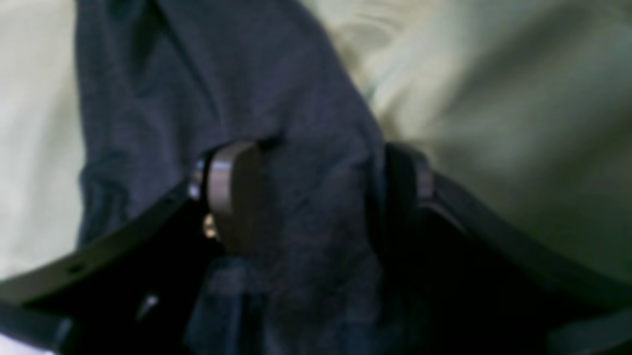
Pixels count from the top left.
(1) What's the distance to pixel (613, 134) from the camera position?
A) 7 cm
B) 10 cm
Solution: B
(2) How far does pixel (519, 196) lie from the point of view of this shot?
A) 15 cm
B) 22 cm
C) 30 cm
D) 11 cm
Solution: D
(3) Check whether the distance from the camera to pixel (566, 163) exceeds 6 cm.
A) Yes
B) No
Solution: A
